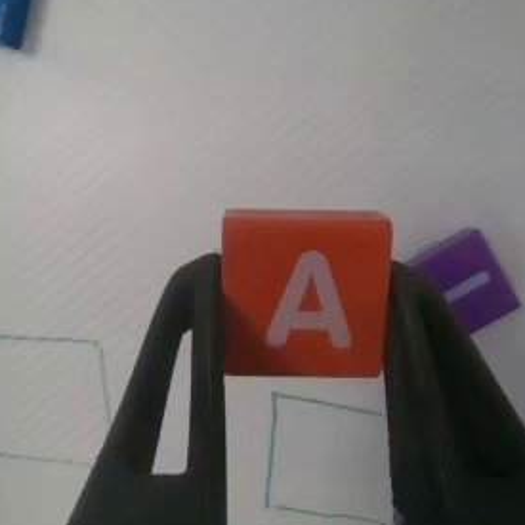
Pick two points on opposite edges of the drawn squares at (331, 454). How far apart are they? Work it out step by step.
Physical size ~ 4.5 cm
Edge pixels: (324, 516), (337, 402)
Size in pixels = sqrt((337 - 324)**2 + (516 - 402)**2) = 115 px
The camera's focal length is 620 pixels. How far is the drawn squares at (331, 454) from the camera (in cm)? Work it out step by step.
Depth = focal length * physical size / size in pixels = 620 * 4.5 / 115 = 24.3 cm
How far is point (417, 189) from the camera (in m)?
0.21
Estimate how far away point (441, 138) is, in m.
0.21
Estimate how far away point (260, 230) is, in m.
0.11
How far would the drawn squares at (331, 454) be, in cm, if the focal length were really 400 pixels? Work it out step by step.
Depth = focal length * physical size / size in pixels = 400 * 4.5 / 115 = 15.7 cm
